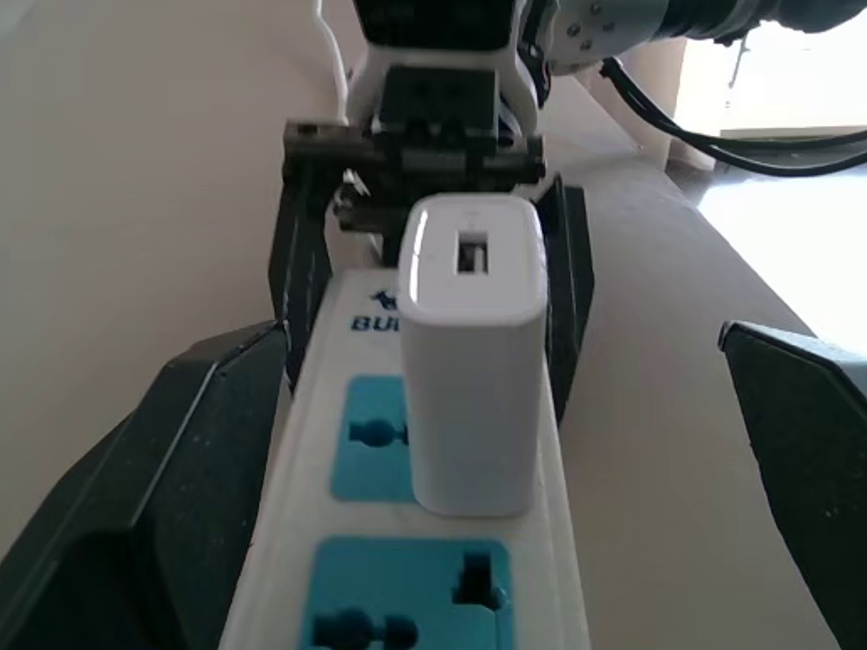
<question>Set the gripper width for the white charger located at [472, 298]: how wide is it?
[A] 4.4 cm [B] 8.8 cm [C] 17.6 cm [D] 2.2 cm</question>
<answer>D</answer>
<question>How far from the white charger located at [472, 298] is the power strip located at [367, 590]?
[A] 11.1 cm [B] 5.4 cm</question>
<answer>B</answer>
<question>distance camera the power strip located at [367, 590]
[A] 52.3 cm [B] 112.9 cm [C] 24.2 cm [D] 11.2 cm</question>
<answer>D</answer>
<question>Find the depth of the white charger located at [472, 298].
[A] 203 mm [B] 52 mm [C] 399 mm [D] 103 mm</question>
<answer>D</answer>
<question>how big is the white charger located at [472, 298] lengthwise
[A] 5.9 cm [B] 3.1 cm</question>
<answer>A</answer>
